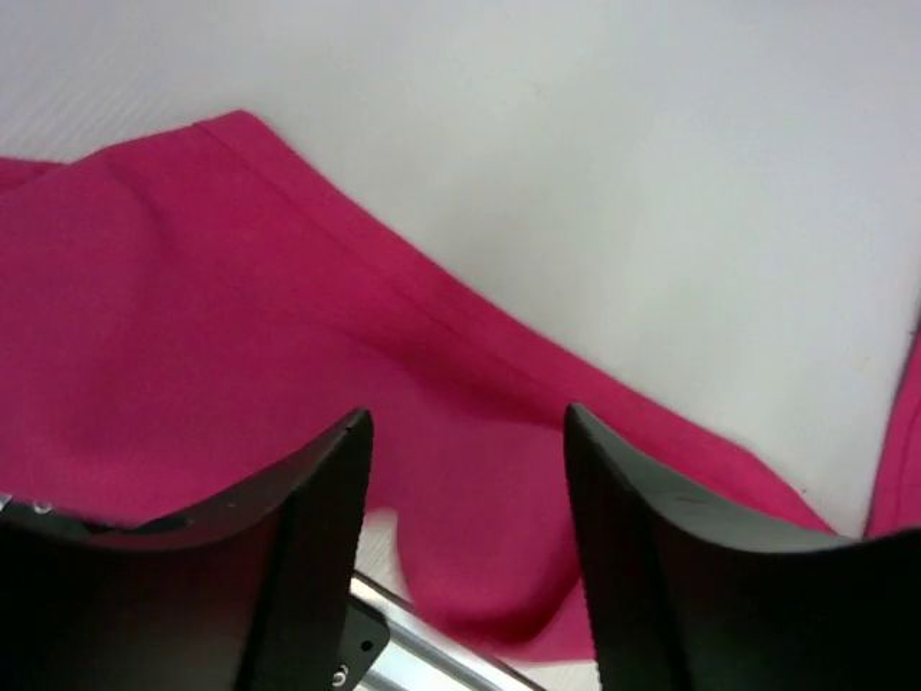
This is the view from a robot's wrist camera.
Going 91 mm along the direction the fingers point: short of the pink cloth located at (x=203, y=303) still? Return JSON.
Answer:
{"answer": true}
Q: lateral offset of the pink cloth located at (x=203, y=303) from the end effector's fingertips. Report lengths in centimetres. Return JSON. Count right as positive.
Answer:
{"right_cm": -13.1}
